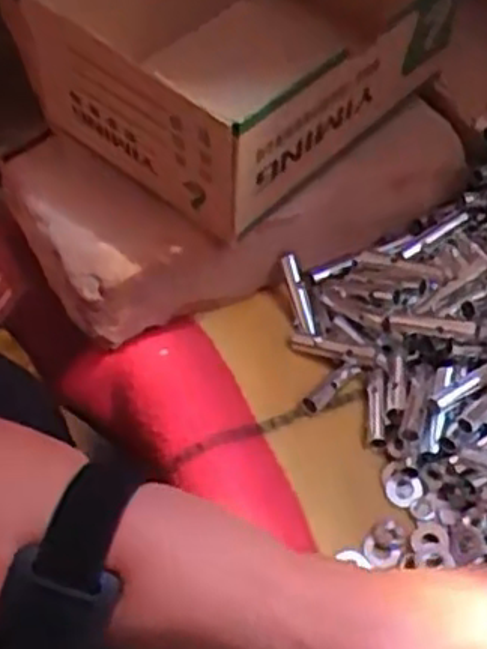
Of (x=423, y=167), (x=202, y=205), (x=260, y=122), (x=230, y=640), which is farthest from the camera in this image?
(x=423, y=167)

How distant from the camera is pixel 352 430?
424 mm

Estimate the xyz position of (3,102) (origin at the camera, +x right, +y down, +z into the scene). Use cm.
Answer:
(-28.4, -26.2, 108.7)

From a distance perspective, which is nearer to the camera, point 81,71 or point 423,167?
point 81,71

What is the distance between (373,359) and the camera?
442mm

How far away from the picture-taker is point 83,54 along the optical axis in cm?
41.8

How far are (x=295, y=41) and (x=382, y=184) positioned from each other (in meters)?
0.12

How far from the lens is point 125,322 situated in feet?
1.45

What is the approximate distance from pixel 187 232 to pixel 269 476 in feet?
0.40

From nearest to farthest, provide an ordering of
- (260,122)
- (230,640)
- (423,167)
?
(230,640)
(260,122)
(423,167)

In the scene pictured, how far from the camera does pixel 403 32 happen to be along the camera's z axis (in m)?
0.44

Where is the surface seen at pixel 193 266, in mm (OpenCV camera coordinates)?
(-25, -28, 440)

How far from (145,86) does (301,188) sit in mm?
98

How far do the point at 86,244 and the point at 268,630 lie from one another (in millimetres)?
224

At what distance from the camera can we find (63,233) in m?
0.44

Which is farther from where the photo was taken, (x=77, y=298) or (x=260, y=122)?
(x=77, y=298)

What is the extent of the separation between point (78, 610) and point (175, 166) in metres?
0.21

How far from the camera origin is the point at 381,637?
272mm

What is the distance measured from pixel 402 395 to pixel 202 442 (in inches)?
3.91

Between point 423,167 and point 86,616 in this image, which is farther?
point 423,167

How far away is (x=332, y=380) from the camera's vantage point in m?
0.43

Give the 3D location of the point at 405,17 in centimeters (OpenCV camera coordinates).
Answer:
(7.8, -14.8, 43.5)

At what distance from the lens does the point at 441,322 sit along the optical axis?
42.3cm
